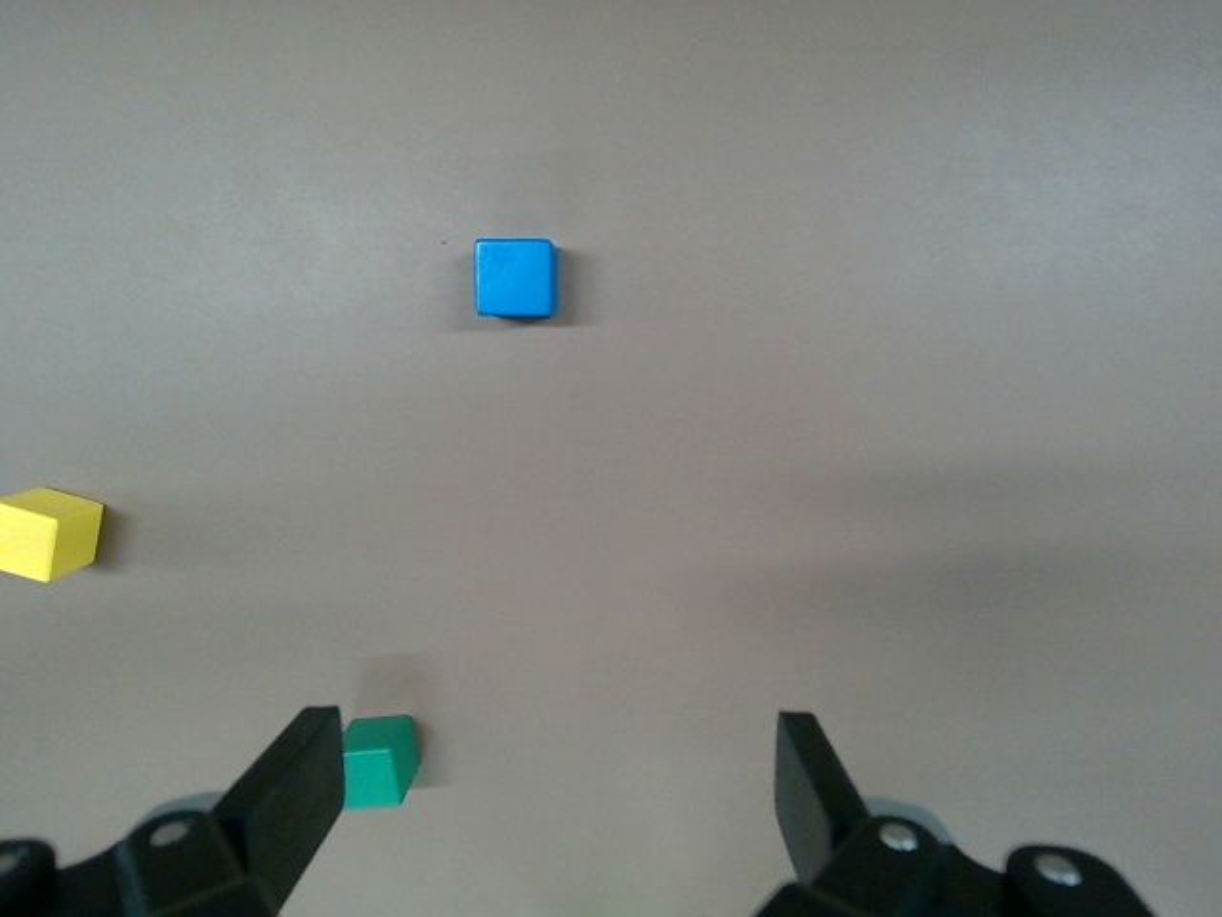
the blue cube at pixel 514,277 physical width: 5.4 centimetres
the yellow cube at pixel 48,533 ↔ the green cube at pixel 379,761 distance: 28.4 centimetres
